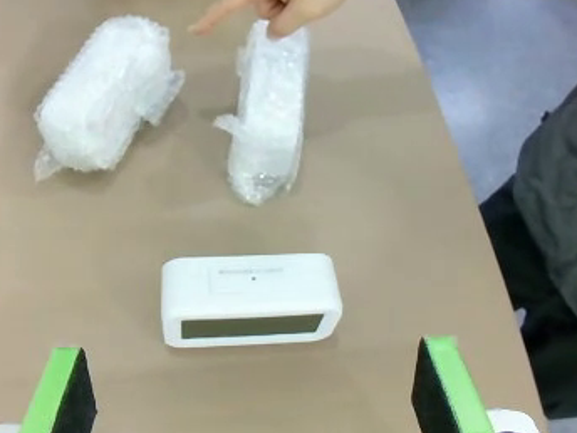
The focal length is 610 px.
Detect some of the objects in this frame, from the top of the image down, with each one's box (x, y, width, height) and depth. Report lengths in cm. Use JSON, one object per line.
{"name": "bubble wrapped package", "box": [35, 17, 150, 164], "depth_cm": 54.1}
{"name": "bubble wrapped package", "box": [215, 22, 94, 183], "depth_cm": 52.3}
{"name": "white digital clock", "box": [161, 253, 181, 94], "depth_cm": 44.2}

